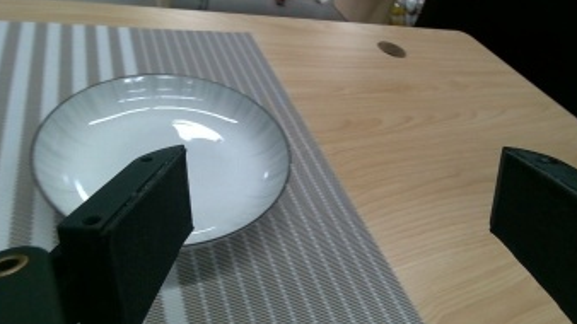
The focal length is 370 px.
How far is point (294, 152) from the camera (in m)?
0.352
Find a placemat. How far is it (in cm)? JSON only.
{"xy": [289, 285], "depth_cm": 25.3}
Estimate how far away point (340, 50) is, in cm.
54.3
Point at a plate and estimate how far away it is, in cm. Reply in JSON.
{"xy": [139, 115], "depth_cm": 32.3}
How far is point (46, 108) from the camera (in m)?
0.307
